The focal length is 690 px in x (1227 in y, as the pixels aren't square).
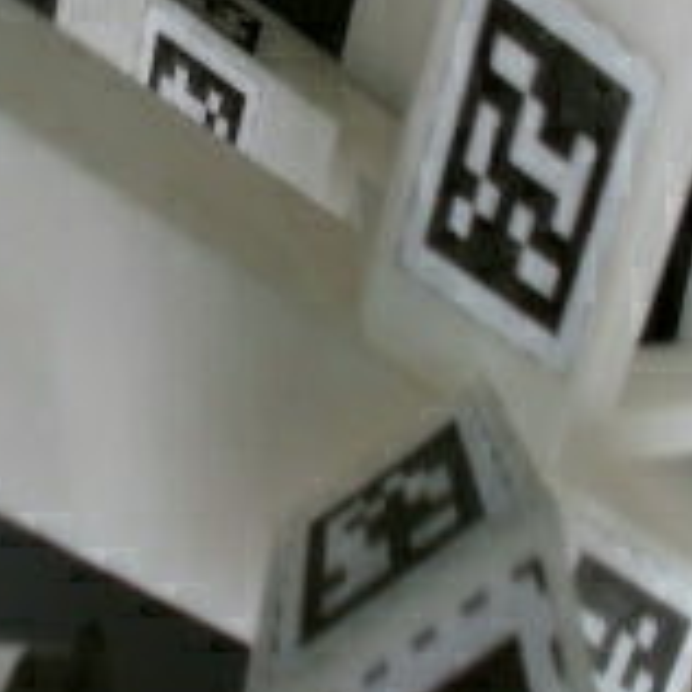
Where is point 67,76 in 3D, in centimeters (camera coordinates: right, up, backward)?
(-4.2, 2.3, -10.5)

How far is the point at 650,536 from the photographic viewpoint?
110mm

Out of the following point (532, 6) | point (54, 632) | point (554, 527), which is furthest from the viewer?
point (54, 632)

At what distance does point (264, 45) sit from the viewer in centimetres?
17.8

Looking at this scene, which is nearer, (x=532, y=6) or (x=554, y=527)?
(x=554, y=527)

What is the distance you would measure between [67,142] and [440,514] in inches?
2.28

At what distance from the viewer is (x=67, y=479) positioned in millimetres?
102

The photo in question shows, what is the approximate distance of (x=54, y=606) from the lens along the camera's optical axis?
21.8 centimetres

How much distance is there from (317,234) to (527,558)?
2.12 inches

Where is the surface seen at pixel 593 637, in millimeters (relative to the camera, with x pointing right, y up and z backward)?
(41, -27, -115)

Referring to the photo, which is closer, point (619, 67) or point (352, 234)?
point (619, 67)

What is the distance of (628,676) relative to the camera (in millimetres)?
116

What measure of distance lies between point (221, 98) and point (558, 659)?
0.13 metres

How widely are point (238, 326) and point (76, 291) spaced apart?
0.02 m

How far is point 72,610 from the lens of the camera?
219 mm

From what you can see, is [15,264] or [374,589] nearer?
[374,589]

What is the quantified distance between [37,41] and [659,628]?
0.11m

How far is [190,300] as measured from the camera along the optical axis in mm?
98

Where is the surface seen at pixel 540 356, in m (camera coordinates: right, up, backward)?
(0.029, -0.001, -0.102)

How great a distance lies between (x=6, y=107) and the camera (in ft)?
0.31

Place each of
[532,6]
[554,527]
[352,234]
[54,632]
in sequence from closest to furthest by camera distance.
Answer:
1. [554,527]
2. [532,6]
3. [352,234]
4. [54,632]

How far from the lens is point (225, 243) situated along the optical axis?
0.322ft

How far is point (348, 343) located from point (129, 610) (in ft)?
0.48
